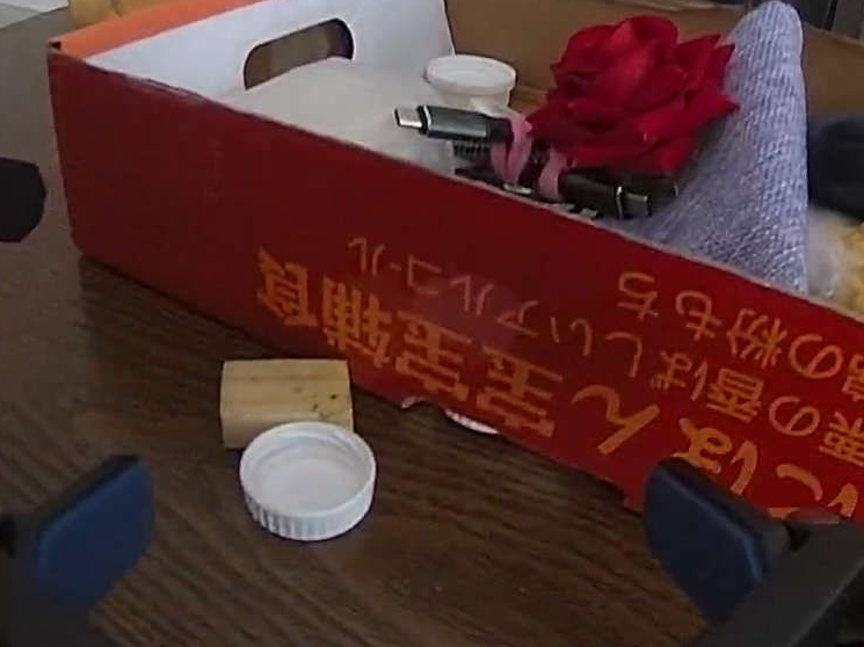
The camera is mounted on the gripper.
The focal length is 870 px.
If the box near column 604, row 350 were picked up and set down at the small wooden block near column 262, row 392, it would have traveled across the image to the left.
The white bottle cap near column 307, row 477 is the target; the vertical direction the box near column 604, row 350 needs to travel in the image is down.
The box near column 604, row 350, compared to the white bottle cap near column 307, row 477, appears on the right side in the image.
